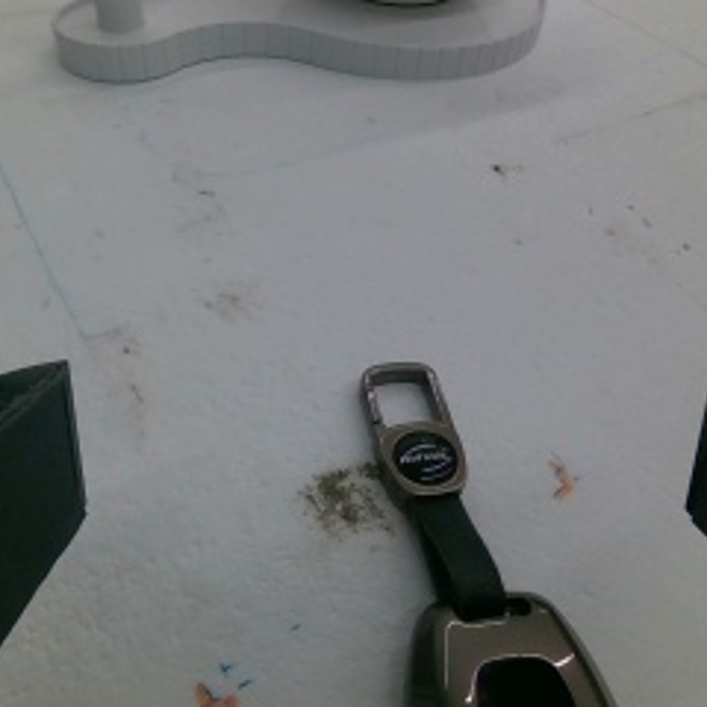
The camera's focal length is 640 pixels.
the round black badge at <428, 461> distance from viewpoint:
156 mm
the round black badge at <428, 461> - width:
15 mm
